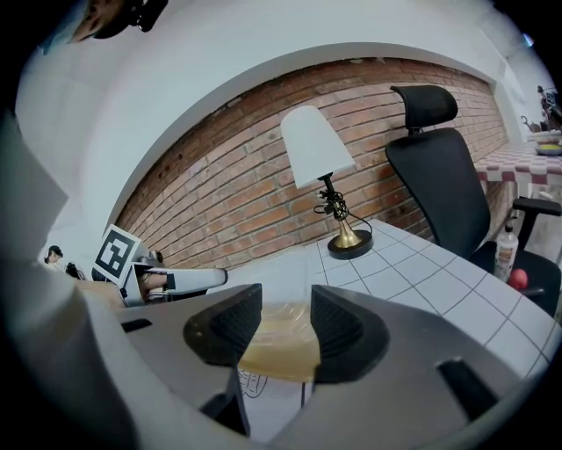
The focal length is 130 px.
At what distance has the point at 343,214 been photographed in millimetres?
331

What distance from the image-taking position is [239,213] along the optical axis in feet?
1.809

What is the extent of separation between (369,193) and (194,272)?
0.583m

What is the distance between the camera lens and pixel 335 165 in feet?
0.818

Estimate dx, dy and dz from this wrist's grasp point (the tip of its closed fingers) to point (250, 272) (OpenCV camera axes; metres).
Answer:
(-0.125, 0.146, 0.383)

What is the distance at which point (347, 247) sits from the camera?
0.324m

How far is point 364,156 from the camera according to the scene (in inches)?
17.43

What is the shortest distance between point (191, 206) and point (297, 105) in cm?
66.0

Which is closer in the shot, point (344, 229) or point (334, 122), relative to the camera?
point (344, 229)

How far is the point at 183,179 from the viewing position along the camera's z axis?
555mm

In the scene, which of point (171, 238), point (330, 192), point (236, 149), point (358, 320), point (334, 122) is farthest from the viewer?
point (171, 238)

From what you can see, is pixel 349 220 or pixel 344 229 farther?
pixel 349 220

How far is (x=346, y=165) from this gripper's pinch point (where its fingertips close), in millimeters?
259

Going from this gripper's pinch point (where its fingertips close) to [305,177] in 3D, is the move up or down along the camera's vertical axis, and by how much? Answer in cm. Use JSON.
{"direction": "up", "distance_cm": 15.0}

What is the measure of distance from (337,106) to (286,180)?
37.6 cm

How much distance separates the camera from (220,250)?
0.602 metres

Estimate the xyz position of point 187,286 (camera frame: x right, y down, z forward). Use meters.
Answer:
(-0.116, 0.078, 0.128)

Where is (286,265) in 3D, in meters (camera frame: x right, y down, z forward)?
(0.007, 0.146, 0.426)

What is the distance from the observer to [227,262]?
611 millimetres

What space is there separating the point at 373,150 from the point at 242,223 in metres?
0.622

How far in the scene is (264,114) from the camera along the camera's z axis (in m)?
0.453

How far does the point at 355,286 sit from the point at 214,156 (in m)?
0.675

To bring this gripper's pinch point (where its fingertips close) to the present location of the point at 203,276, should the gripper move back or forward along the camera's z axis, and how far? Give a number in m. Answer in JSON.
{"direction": "forward", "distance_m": 0.042}

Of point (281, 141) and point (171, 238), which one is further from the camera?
point (171, 238)

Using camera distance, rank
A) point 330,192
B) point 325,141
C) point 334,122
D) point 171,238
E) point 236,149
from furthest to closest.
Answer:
point 171,238, point 236,149, point 334,122, point 330,192, point 325,141

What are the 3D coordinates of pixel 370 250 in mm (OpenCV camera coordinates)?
(217, 72, 299)

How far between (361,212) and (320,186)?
19.3 centimetres
